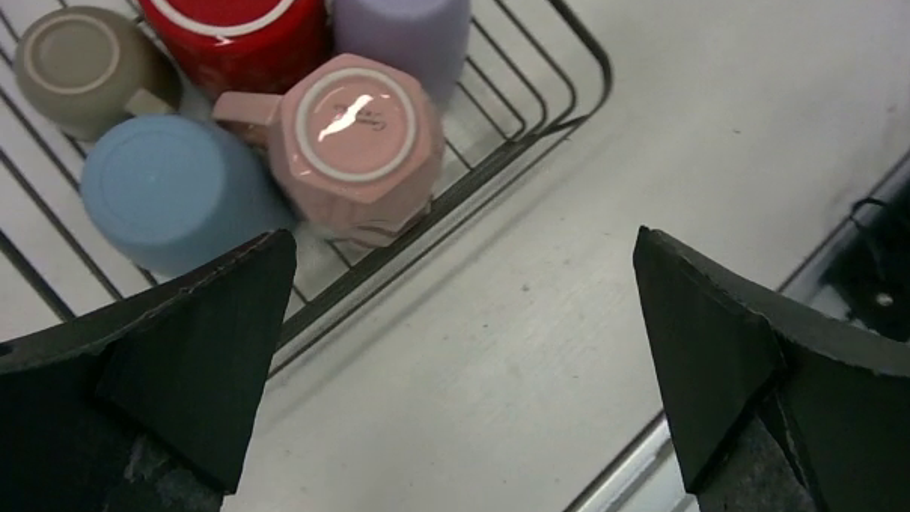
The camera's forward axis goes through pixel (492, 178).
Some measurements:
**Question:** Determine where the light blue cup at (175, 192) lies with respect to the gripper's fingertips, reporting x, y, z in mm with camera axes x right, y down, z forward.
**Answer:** (-111, -19, 72)

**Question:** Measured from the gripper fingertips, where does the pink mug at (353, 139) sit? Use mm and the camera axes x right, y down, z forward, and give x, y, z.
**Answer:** (-47, -40, 84)

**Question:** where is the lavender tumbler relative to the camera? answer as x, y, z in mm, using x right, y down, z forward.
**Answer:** (-39, -74, 250)

